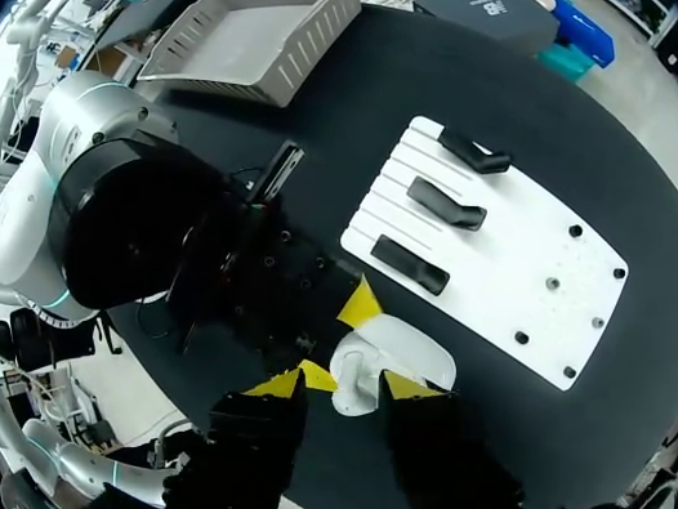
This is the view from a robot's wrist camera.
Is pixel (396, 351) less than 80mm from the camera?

no

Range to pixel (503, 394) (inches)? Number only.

8.5

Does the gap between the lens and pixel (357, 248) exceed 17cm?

yes

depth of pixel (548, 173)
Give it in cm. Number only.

21.3

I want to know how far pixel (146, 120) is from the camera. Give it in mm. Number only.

125

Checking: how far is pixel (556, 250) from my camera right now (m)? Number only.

0.202

